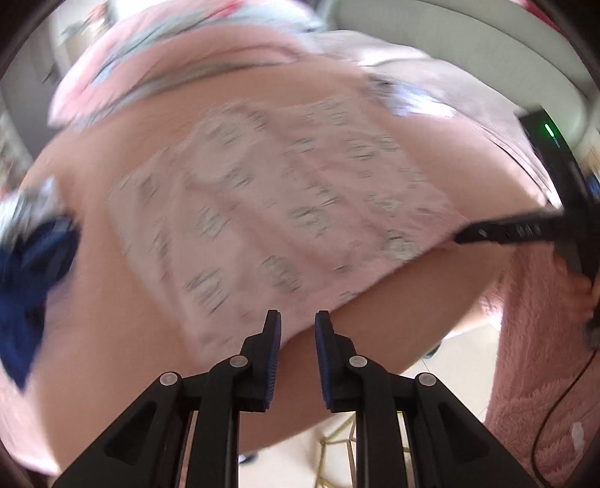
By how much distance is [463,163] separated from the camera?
0.267m

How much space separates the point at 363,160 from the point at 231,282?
20.1cm

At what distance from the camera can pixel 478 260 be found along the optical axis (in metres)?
0.187

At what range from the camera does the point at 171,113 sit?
0.331m

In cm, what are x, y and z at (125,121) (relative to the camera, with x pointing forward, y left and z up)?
(34.1, 39.7, 30.6)

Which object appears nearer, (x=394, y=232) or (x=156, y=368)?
(x=156, y=368)

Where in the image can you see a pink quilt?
(180, 49)

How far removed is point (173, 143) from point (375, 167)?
28.1cm

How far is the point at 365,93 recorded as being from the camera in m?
0.373

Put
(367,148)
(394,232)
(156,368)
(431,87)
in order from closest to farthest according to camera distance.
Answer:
(156,368) < (394,232) < (367,148) < (431,87)

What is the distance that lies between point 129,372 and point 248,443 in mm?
108

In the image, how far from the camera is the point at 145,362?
0.135m

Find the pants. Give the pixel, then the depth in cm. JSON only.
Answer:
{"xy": [263, 210], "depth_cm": 18.4}

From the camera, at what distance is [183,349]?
144 millimetres

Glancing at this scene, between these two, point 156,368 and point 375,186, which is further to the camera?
point 375,186

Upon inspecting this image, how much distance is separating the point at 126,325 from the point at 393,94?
1.715 feet

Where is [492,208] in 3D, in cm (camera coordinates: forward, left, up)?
(22.5, -26.1, 6.4)

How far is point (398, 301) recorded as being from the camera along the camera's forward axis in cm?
16.8

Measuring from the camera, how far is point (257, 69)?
0.451 m
